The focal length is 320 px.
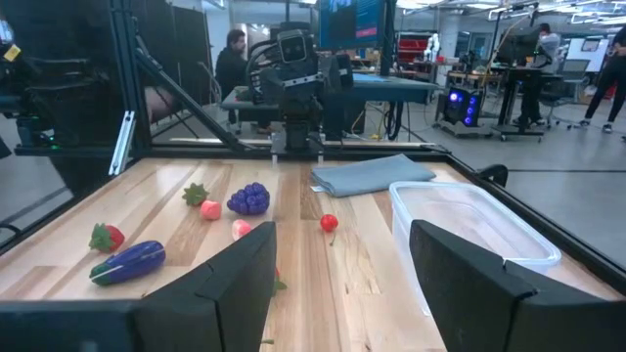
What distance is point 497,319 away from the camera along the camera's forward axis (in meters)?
0.063

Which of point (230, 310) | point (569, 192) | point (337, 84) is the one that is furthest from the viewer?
point (569, 192)

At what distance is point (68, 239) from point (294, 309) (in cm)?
33.0

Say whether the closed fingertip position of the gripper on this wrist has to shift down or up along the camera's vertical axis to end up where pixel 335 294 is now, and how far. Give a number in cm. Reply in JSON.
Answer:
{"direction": "down", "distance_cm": 10.8}

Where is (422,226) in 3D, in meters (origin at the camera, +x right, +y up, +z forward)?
(0.034, -0.015, 0.099)

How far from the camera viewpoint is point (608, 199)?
2.728 meters

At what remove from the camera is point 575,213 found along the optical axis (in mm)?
2479

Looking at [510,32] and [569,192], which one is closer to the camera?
[569,192]

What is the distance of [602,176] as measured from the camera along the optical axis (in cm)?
326.1

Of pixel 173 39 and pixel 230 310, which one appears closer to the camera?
pixel 230 310

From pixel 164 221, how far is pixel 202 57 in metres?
4.661

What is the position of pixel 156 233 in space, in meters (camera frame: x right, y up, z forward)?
(-0.222, -0.078, 0.445)

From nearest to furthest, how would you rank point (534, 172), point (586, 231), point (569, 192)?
point (586, 231)
point (569, 192)
point (534, 172)

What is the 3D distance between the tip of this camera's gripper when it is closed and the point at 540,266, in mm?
246

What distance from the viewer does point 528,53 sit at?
4208mm

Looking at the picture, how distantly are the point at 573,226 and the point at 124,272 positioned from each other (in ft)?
9.374

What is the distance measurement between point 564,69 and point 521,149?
5.281 ft

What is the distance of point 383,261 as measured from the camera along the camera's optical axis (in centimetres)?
40.5

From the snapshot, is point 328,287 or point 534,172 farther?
point 534,172

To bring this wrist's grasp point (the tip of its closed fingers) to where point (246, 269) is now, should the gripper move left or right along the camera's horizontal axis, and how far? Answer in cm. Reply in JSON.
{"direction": "left", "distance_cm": 2.6}

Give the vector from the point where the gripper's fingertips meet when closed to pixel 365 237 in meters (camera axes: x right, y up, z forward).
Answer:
(0.062, -0.066, 0.347)

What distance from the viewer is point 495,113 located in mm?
4734

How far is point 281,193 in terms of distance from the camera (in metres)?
0.587

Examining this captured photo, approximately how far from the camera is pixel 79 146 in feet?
2.483

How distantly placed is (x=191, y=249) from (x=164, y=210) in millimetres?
130

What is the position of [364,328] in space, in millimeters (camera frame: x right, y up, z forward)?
(48, -144, 304)

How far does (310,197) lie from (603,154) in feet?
16.128
